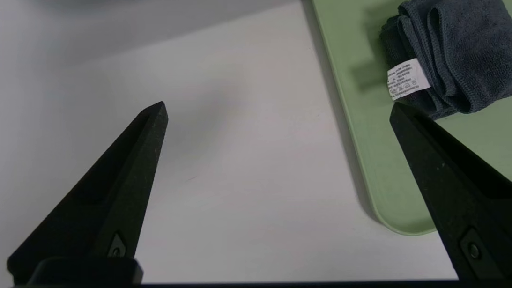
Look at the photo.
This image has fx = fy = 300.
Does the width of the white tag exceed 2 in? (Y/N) N
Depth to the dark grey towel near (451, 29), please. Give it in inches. ~8.8 in
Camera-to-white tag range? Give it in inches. ~9.2 in
